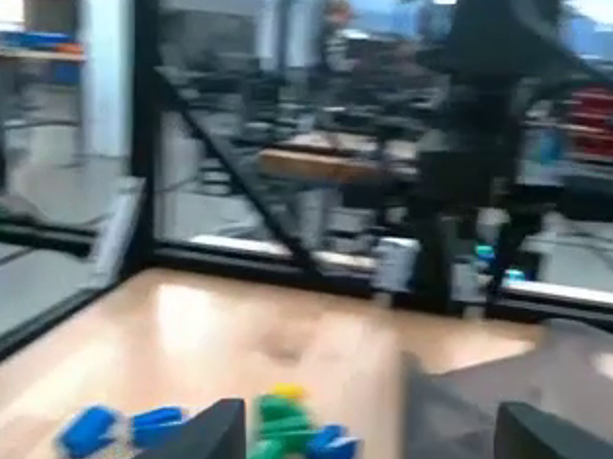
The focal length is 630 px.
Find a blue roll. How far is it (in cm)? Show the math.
Position in the image: (84, 438)
Endpoints: (65, 451), (114, 415)
Apparent span = √((114 − 65)² + (451 − 415)²) = 61 px
Real span ≈ 3.8 cm
Distance = focal length × real span ÷ apparent span = 630 × 3.8 ÷ 61 = 39.2 cm
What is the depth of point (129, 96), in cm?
72.9
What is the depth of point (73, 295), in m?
0.67
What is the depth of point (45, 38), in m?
4.25
